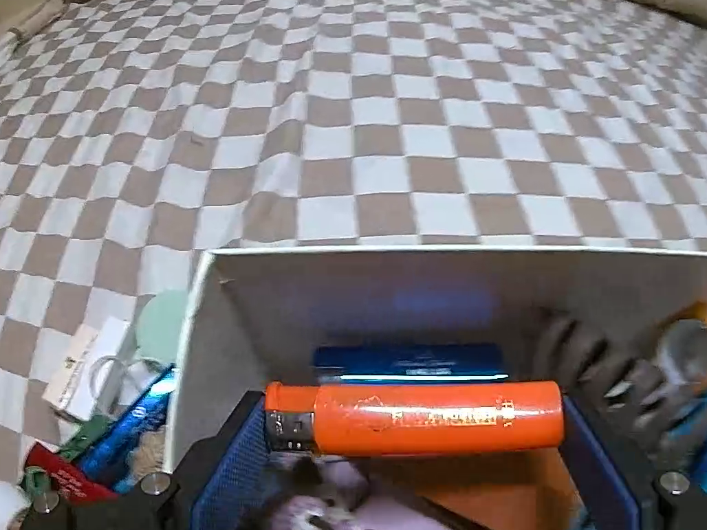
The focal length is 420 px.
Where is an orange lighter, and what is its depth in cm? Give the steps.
Position in the image: (436, 419)
Edges: (413, 383), (414, 457)
Apparent size = √((414 - 413)² + (457 - 383)²) = 74 px
Real size ≈ 2.0 cm
Distance = focal length · real size / apparent size = 420 · 2.0 / 74 = 11.4 cm
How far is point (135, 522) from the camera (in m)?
0.055
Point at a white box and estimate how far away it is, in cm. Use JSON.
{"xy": [553, 275], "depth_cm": 14.8}
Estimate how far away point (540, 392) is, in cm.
10.9
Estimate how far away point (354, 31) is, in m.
0.405
